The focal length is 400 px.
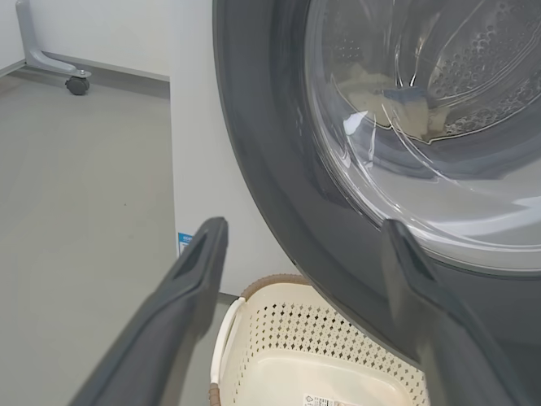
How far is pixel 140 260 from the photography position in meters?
0.71

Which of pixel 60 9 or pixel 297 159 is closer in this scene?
pixel 297 159

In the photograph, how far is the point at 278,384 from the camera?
0.56 meters

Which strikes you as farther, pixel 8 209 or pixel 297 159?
pixel 8 209

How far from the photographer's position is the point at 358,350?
1.894 feet

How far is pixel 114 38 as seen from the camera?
1042 millimetres

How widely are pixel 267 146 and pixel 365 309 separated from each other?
0.19 m

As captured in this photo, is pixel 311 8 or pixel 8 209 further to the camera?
pixel 8 209

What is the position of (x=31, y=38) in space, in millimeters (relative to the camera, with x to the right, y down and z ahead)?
(-651, -447, 1081)

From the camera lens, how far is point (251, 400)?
0.54 meters

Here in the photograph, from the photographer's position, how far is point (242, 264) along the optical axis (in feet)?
1.92

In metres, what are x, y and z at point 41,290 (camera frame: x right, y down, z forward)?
(-0.353, 0.135, 0.645)

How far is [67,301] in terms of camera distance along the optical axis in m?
0.64

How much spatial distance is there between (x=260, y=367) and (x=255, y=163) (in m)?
0.31

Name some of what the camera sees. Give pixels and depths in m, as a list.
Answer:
- basket [285,344]: 0.588 m

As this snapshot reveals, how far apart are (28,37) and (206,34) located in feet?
3.12

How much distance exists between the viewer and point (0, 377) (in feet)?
1.78

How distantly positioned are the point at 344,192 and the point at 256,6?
0.20 m
